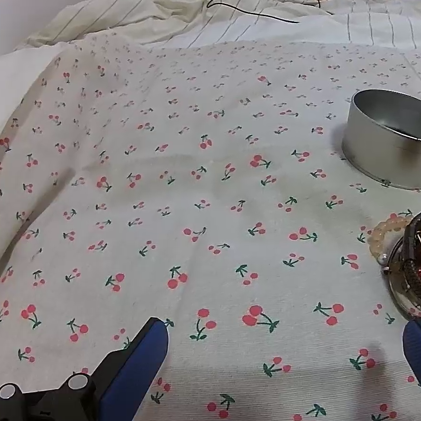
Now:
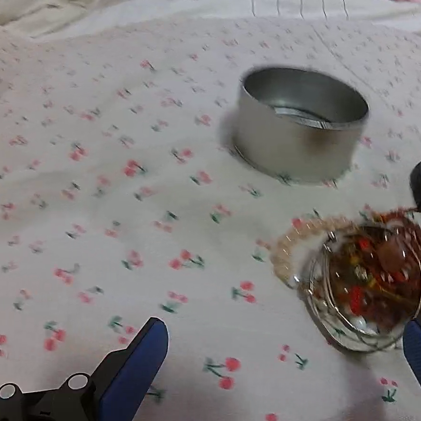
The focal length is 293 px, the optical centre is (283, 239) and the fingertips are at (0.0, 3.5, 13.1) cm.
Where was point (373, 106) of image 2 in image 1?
out of view
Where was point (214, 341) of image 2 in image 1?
[321, 292]
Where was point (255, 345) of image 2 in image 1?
[352, 300]
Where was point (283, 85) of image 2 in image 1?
[385, 108]
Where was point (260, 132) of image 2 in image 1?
[369, 142]
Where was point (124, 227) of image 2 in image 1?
[250, 205]
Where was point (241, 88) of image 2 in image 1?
[349, 106]
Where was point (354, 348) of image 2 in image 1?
out of view
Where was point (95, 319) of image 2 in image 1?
[220, 268]
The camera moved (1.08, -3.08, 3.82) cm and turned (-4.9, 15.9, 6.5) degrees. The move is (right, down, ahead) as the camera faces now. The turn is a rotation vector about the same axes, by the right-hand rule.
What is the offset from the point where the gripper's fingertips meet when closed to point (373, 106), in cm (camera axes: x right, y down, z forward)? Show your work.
Same point in image 1: out of view, so can't triangulate
Estimated depth ≈ 27.7 cm
Right of the camera ≈ 9.6 cm
Down from the camera ≈ -14.1 cm
Offset = (right, down, depth) - fingertips = (9.6, -14.1, 27.7) - (0.0, 3.5, 13.1) = (9.6, -17.6, 14.6) cm
If I closed now, would that point be between the fingertips? no
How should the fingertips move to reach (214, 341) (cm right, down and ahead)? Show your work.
Same point in image 1: (321, 292)
Lens distortion: small
Corrected for the turn = (321, 292) rotated by (4.9, -15.9, -6.5) degrees = (244, 266)
Disparity in y = 266 - 341 = -75 px
Pixels from centre = 266 - 239 = 27 px
Depth = (focal length × move down - pixels from centre × move ahead) / disparity = (293 × (-3.08) - 27 × 3.82) / (-75) = (-902.44 - 103.14) / (-75) = -1005.58 / (-75) = 13.4 cm
Right of the camera ≈ -3.3 cm
Down from the camera ≈ 4.9 cm
Offset = (right, down, depth) - fingertips = (-3.3, 4.9, 13.4) - (0.0, 3.5, 13.1) = (-3.3, 1.4, 0.3) cm
If I closed now, would that point be between the fingertips? maybe
